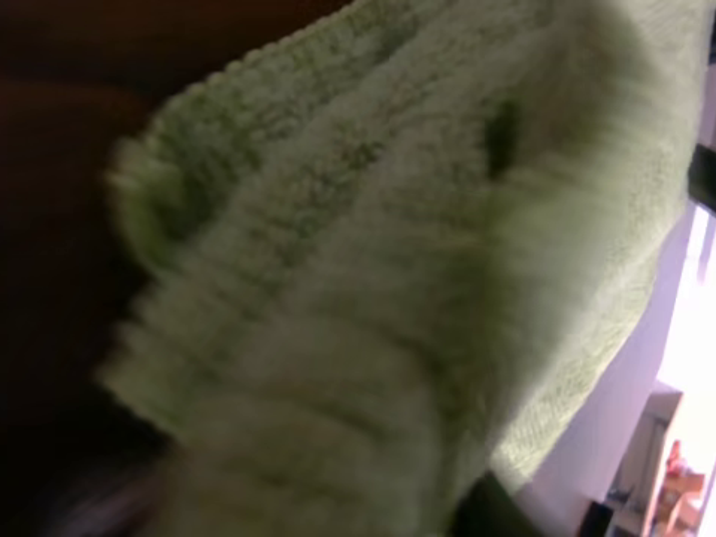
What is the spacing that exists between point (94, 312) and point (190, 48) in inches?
1.45

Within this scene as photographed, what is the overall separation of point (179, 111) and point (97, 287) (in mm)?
26

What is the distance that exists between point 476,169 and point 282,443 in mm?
57

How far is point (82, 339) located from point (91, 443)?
0.015 metres

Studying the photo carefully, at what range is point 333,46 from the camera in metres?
0.082

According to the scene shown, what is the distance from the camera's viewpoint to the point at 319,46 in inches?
3.17

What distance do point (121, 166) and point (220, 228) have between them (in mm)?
17

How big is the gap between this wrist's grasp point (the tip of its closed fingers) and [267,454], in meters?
0.034

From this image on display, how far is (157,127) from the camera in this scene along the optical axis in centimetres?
6.6

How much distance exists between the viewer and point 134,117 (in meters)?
0.063

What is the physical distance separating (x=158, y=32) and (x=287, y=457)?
58 mm

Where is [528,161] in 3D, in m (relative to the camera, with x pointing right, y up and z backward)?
(0.033, 0.021, -0.091)

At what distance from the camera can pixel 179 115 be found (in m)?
0.068

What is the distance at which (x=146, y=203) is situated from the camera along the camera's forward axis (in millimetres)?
69

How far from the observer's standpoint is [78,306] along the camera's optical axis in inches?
2.47

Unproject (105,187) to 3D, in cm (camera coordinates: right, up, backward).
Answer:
(-3.1, 1.0, -6.2)

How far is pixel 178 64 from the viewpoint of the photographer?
6.5cm

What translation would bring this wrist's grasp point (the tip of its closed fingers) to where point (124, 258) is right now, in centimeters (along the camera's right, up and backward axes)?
(-3.8, 3.5, 2.7)

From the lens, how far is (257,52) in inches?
2.92

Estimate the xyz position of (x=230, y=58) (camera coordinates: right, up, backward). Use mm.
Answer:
(-18, 30, -71)
